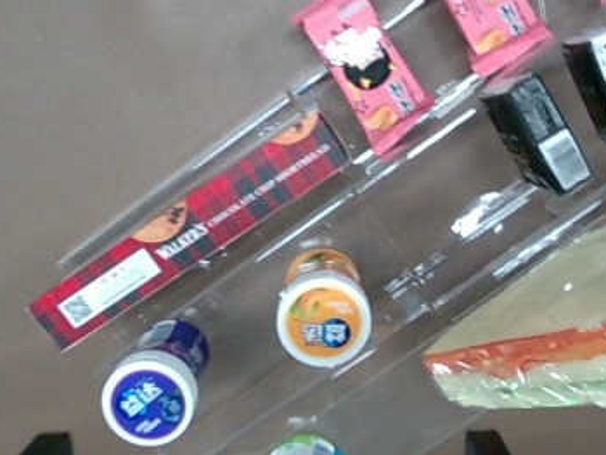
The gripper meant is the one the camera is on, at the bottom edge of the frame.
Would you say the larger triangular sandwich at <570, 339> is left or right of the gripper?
right
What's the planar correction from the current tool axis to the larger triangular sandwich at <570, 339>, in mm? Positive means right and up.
(135, -35)
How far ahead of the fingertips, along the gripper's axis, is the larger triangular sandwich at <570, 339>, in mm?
175
